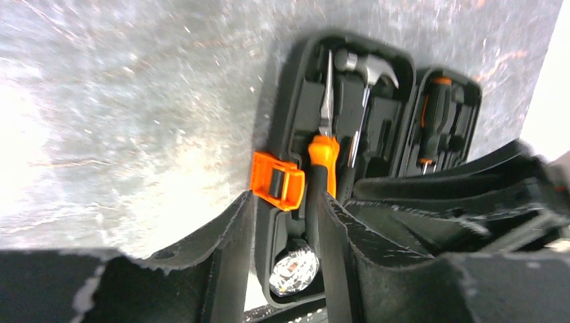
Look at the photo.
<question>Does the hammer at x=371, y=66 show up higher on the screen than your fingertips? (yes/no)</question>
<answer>Yes.</answer>
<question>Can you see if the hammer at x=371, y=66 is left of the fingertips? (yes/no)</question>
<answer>No.</answer>
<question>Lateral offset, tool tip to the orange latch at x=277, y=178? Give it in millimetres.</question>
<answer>7 to the left</answer>
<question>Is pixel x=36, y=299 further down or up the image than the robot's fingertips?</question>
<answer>Down.</answer>
